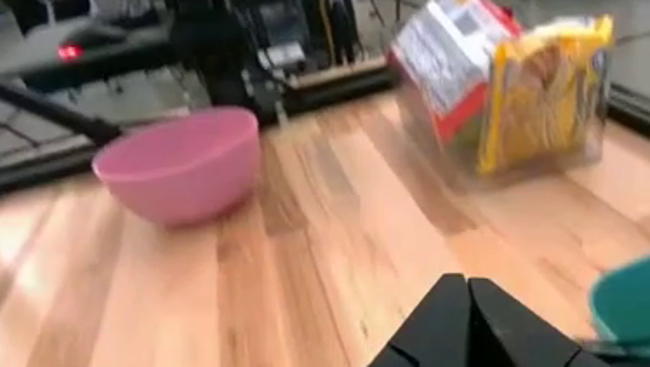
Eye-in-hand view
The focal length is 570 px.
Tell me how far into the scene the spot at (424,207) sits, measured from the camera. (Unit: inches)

Approx. 18.9 inches.

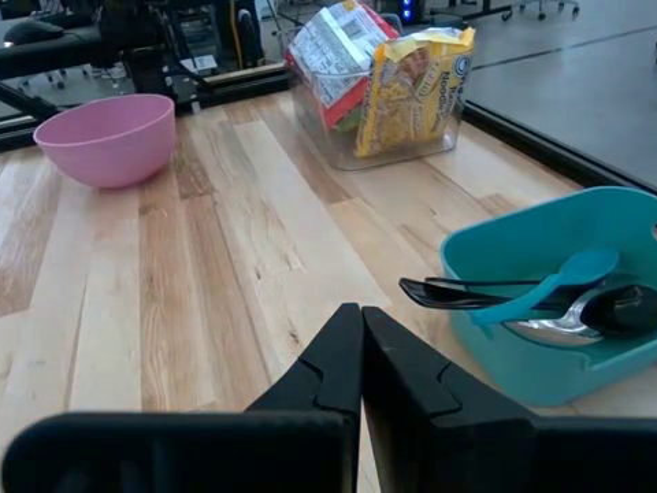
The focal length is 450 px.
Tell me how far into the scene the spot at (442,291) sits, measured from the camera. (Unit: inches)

Approx. 8.2 inches.

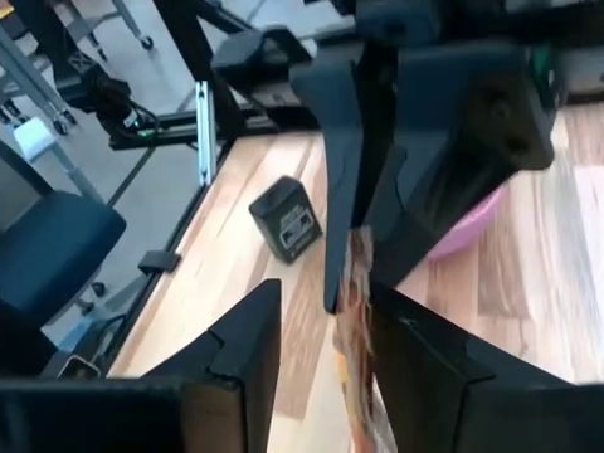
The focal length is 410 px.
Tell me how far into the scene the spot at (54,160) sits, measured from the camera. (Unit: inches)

Approx. 48.5 inches.

